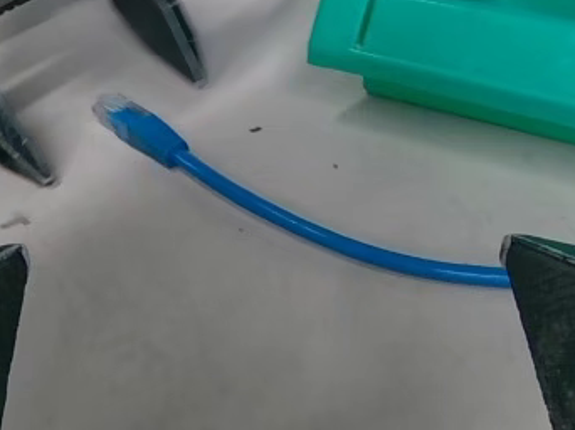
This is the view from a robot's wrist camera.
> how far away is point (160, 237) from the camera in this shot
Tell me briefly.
In this image, the depth of point (160, 237) is roughly 18.1 cm.
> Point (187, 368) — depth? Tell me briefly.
Point (187, 368) sits 15.1 cm from the camera.
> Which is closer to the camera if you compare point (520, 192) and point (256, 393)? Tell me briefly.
Looking at point (520, 192) and point (256, 393), the camera sits closer to point (256, 393).
